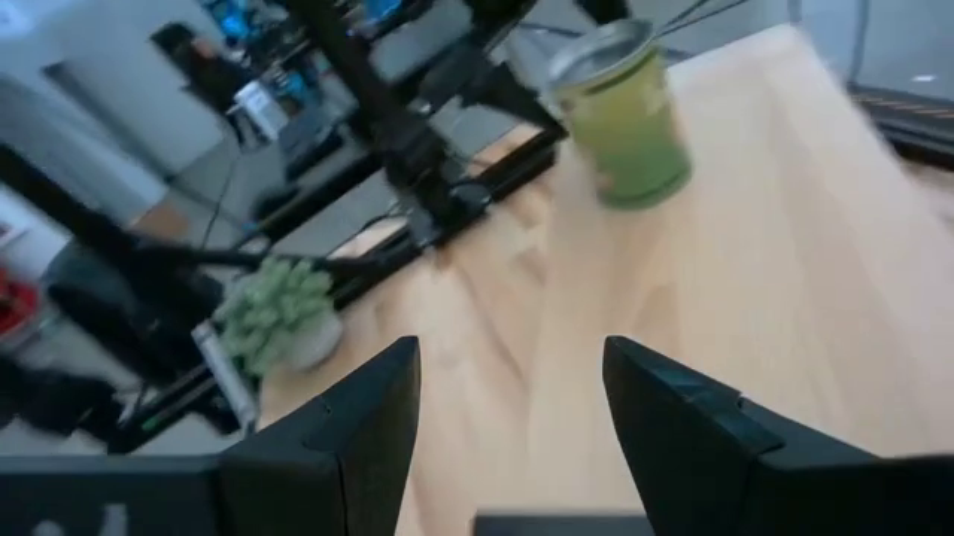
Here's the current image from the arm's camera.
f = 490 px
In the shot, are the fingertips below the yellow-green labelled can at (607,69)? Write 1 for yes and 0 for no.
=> 1.
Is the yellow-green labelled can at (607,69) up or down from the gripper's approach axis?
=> You'd move up.
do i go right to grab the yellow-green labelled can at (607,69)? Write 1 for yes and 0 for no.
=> 1
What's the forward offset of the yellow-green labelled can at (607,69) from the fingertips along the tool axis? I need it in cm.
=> Around 21.5 centimeters to go.
